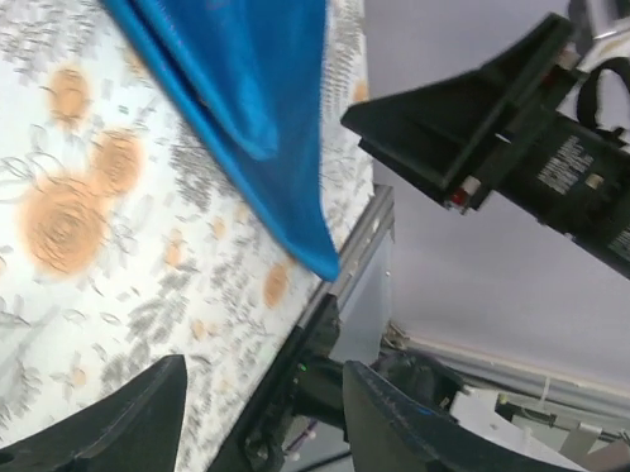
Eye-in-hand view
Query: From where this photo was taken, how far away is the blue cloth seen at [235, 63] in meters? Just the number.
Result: 0.276
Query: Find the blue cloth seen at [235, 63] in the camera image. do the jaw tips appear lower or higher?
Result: lower
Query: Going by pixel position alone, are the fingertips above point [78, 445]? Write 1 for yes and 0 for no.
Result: 1
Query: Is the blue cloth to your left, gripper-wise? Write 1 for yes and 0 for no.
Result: 1
